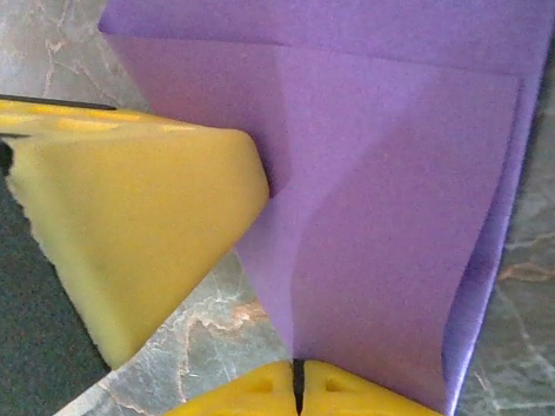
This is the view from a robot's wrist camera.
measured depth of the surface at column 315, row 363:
87 millimeters
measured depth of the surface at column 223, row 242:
76 millimeters
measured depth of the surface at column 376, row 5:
61 millimeters
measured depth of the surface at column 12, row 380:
64 millimeters
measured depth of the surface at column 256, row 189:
80 millimeters
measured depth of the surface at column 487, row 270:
60 millimeters
